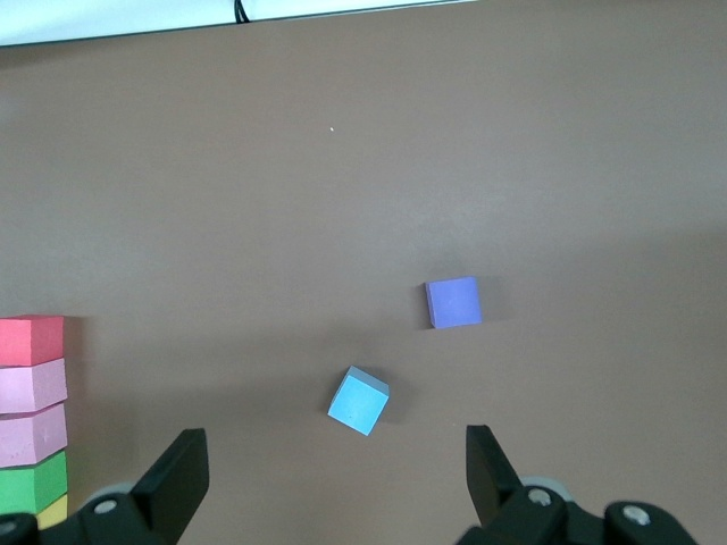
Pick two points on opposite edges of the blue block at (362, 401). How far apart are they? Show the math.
Physical size ≈ 6.1 cm
Endpoints: (339, 389), (381, 412)
Size in the image = sqrt((381 - 339)^2 + (412 - 389)^2) = 48 px
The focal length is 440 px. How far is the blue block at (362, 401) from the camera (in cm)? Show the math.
Distance from the camera = focal length * physical size / size in the image = 440 * 6.1 / 48 = 55.9 cm
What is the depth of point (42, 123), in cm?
63.7
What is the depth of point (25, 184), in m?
0.638
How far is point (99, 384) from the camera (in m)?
0.637
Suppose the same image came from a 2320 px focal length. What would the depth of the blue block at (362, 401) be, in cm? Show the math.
Distance from the camera = focal length * physical size / size in the image = 2320 * 6.1 / 48 = 294.8 cm
